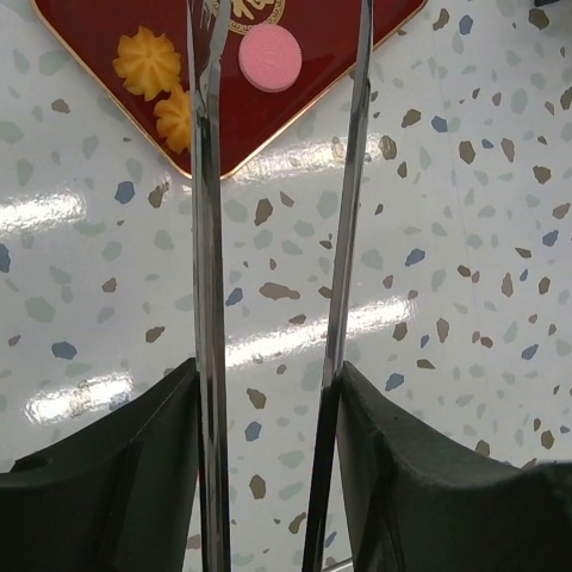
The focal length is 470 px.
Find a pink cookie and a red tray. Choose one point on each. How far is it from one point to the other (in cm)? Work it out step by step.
Pink cookie: at (269, 50), depth: about 31.9 cm
Red tray: at (89, 26), depth: about 29.4 cm
Difference in the image plane: about 11.4 cm
Depth difference = 31.9 - 29.4 = 2.5 cm
Distance = sqrt(difference in the image plane^2 + depth difference^2) = sqrt(11.4^2 + 2.5^2) = 11.7 cm
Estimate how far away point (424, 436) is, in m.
0.09
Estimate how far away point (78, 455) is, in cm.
7.4
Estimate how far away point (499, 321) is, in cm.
40.3
